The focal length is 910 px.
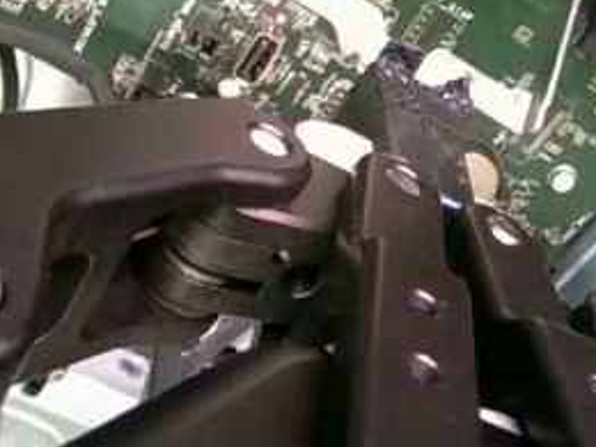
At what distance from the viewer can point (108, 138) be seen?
99mm

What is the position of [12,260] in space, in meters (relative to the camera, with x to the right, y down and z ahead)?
(-0.024, 0.003, 0.076)

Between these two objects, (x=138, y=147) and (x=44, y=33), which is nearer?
(x=138, y=147)

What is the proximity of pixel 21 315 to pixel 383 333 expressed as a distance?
32 mm

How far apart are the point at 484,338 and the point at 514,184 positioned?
0.468 ft

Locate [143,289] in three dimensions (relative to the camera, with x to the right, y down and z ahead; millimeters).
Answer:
(-19, 8, 111)

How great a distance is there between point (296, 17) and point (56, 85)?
7.3cm

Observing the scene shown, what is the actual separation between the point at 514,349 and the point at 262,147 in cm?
4.0

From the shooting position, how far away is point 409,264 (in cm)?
9.9

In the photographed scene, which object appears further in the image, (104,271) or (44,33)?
(44,33)

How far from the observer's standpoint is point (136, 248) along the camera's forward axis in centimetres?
11.2

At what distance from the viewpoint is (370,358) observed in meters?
0.081

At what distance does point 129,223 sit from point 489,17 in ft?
0.470

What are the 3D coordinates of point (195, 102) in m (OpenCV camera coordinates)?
(-0.013, -0.015, 0.114)

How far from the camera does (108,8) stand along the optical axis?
0.219 meters

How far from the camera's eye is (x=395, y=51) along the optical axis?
16.8 cm

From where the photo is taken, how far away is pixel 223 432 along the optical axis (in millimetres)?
75

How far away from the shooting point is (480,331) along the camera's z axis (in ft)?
0.363

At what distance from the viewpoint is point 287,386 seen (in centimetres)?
8.4
